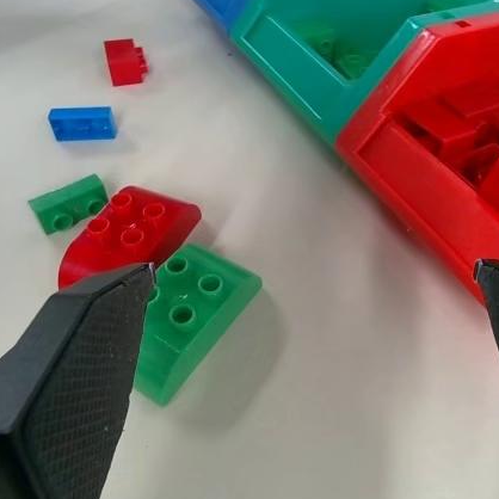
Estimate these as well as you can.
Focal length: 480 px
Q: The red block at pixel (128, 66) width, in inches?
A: 0.9 in
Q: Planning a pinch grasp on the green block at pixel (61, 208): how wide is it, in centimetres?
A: The green block at pixel (61, 208): about 1.7 cm.
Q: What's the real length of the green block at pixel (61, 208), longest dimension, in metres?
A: It comes to about 0.031 m.
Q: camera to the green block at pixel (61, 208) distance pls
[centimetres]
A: Close to 21.2 cm.
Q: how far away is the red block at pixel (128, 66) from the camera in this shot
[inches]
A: Approximately 11.6 in.
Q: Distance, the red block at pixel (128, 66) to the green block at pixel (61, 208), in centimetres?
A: roughly 12.6 cm
